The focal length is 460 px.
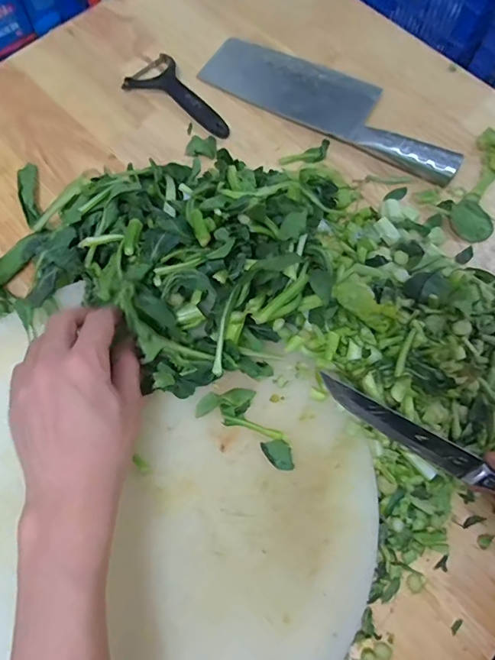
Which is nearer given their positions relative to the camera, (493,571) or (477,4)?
(493,571)

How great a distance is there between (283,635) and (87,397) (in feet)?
0.698

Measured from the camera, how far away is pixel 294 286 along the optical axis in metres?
0.370

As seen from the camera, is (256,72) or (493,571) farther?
(256,72)

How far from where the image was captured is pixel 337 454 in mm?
361

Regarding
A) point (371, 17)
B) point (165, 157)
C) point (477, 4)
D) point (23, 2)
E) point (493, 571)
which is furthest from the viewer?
point (477, 4)

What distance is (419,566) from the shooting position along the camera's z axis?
1.209 feet

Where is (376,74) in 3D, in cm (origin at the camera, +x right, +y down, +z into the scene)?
(15.7, -31.1, 56.1)

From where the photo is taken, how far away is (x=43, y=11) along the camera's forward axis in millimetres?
1111

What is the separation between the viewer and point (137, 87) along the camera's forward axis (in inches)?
21.14

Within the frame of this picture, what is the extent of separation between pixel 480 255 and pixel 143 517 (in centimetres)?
40.2

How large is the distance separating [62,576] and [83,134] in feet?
1.487

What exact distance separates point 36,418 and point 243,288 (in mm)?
175

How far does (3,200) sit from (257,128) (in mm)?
288

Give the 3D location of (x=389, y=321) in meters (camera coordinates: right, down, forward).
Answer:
(0.116, -0.007, 0.376)

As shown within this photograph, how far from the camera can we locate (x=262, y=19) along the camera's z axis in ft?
1.951

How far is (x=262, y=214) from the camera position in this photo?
386 mm

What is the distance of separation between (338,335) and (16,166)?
0.395 meters

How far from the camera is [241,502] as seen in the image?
1.143ft

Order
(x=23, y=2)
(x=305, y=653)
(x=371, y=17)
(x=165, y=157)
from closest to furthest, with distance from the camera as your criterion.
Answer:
(x=305, y=653) → (x=165, y=157) → (x=371, y=17) → (x=23, y=2)

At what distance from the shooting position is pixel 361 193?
491 mm

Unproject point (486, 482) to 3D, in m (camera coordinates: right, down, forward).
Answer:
(0.177, 0.113, 0.341)

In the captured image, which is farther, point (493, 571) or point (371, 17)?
point (371, 17)
